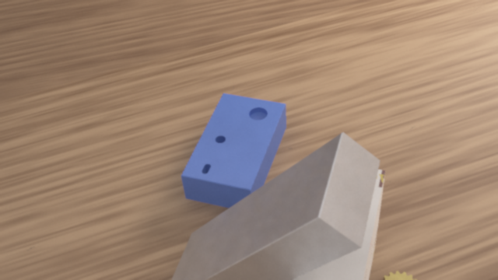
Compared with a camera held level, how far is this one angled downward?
approximately 46 deg
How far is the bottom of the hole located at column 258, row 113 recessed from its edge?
approximately 0.004 metres
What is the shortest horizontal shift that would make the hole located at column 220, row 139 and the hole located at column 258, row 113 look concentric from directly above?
approximately 0.035 metres
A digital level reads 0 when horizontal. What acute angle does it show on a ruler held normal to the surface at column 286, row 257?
approximately 0 deg
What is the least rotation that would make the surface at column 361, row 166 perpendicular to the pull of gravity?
approximately 39 deg
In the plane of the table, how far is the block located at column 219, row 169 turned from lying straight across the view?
approximately 72 deg
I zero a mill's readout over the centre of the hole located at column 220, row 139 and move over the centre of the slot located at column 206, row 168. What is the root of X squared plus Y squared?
approximately 0.027 metres
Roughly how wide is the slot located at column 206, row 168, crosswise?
approximately 0.004 metres
